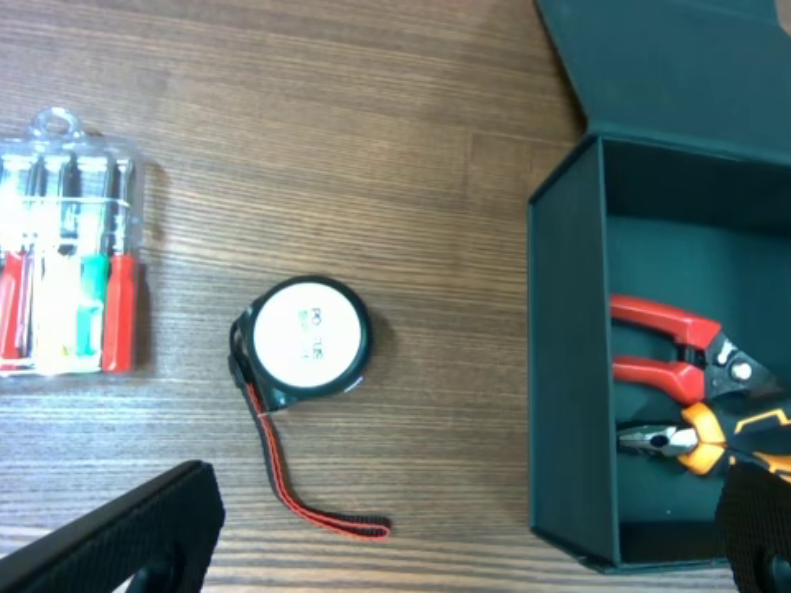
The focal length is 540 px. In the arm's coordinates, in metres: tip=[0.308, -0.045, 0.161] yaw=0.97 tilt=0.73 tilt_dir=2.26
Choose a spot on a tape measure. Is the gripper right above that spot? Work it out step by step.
Tape measure: pixel (299, 356)
Going straight down, the gripper lands at: (385, 448)
Error right in the image ~ -0.041 m
Error up in the image ~ 0.039 m
Image right, in the arm's axes = (cos(yaw), sin(yaw)) = (cos(0.97), sin(0.97)) = (0.565, 0.825)
Image up, in the arm's axes = (-sin(yaw), cos(yaw)) = (-0.825, 0.565)
Move = error right * image right + error up * image up = -0.041 * (0.565, 0.825) + 0.039 * (-0.825, 0.565) = (-0.055, -0.012) m
New position = tip + move = (0.308, -0.045) + (-0.055, -0.012) = (0.253, -0.057) m
Length of the move = sqrt((-0.055)**2 + (-0.012)**2) = 0.056 m
Lined up (within 0.02 m)? 0.056 >= 0.02, so no
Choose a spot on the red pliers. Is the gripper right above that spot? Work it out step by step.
Red pliers: pixel (712, 371)
Going straight down, the gripper lands at: (385, 448)
Error right in the image ~ 0.178 m
Error up in the image ~ 0.041 m
Image right, in the arm's axes = (cos(yaw), sin(yaw)) = (cos(0.97), sin(0.97)) = (0.565, 0.825)
Image up, in the arm's axes = (-sin(yaw), cos(yaw)) = (-0.825, 0.565)
Move = error right * image right + error up * image up = 0.178 * (0.565, 0.825) + 0.041 * (-0.825, 0.565) = (0.067, 0.170) m
New position = tip + move = (0.308, -0.045) + (0.067, 0.170) = (0.375, 0.125) m
Length of the move = sqrt(0.067**2 + 0.170**2) = 0.183 m
Lined up (within 0.02 m)? 0.183 >= 0.02, so no
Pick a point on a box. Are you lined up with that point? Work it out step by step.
Box: pixel (730, 206)
Going straight down, the gripper lands at: (385, 448)
Error right in the image ~ 0.187 m
Error up in the image ~ 0.133 m
Image right, in the arm's axes = (cos(yaw), sin(yaw)) = (cos(0.97), sin(0.97)) = (0.565, 0.825)
Image up, in the arm's axes = (-sin(yaw), cos(yaw)) = (-0.825, 0.565)
Move = error right * image right + error up * image up = 0.187 * (0.565, 0.825) + 0.133 * (-0.825, 0.565) = (-0.004, 0.229) m
New position = tip + move = (0.308, -0.045) + (-0.004, 0.229) = (0.304, 0.184) m
Length of the move = sqrt((-0.004)**2 + 0.229**2) = 0.229 m
Lined up (within 0.02 m)? 0.229 >= 0.02, so no
